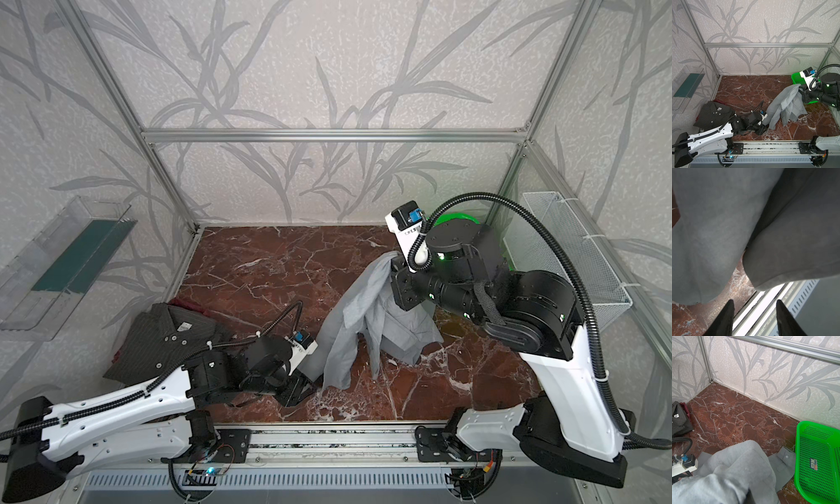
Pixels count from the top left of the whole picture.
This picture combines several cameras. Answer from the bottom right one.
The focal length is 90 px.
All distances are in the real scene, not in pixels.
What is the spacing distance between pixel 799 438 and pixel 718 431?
0.47 meters

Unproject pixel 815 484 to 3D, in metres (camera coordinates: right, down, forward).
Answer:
(0.285, 0.301, 0.536)

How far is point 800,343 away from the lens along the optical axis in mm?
483

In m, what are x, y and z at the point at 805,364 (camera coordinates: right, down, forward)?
(0.241, -0.263, 0.545)

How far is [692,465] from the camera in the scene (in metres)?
0.27

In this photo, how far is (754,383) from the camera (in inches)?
29.25

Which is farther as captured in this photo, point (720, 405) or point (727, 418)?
point (720, 405)

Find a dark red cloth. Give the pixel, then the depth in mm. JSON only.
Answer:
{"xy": [685, 408], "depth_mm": 604}

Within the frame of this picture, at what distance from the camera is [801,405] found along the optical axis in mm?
706

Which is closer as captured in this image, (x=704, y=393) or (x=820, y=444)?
(x=820, y=444)

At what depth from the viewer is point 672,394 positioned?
24.48 inches

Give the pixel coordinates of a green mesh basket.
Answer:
[797,452]

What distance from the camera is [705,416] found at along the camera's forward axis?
0.64 m

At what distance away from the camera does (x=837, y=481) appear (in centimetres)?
56.2

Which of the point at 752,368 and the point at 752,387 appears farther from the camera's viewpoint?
the point at 752,387

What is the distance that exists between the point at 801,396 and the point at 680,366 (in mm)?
866

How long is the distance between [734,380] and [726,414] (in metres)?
0.31

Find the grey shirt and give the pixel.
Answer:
(737, 467)

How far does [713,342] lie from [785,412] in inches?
28.51

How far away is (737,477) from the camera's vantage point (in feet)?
0.26
